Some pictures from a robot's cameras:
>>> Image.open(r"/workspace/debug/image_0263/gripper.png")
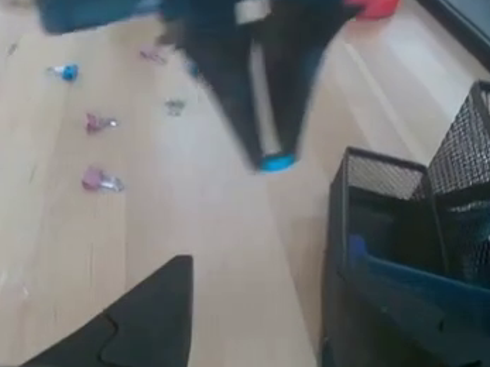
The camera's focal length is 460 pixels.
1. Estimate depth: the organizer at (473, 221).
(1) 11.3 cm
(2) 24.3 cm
(2)
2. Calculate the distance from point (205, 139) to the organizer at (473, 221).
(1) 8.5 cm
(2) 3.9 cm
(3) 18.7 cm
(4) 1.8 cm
(3)
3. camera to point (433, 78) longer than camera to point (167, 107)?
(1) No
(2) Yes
(2)
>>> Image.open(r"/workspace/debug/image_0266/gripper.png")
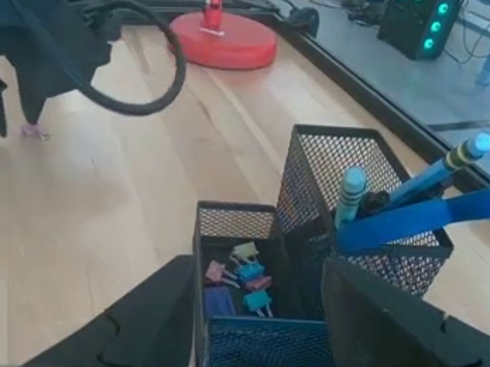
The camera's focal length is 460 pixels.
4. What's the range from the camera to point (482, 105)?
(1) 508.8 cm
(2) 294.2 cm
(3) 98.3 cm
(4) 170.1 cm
(2)
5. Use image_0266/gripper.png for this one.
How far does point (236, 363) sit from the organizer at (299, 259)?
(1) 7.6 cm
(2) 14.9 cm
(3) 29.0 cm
(1)
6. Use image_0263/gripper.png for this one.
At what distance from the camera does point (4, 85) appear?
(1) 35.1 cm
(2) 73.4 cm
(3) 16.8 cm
(1)
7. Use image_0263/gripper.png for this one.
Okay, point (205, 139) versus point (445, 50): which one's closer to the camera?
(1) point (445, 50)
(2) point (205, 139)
(2)
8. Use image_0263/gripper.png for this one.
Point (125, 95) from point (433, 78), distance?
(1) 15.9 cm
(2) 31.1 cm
(2)
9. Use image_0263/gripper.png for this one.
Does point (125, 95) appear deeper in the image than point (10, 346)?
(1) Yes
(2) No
(1)
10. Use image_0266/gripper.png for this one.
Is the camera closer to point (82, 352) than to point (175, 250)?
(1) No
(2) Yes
(2)
